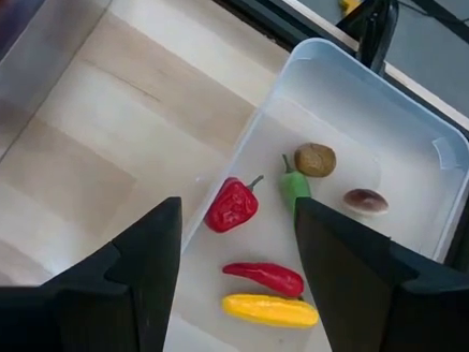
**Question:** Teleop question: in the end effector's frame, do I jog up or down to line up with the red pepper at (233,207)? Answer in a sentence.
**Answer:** For pointing at the red pepper at (233,207), the required vertical shift in gripper coordinates is down.

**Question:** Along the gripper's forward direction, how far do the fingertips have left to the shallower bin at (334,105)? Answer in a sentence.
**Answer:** The fingertips would draw level with the shallower bin at (334,105) after a forward move of 148 mm.

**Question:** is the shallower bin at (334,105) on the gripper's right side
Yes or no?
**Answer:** yes

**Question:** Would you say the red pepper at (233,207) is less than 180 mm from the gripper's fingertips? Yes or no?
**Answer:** yes

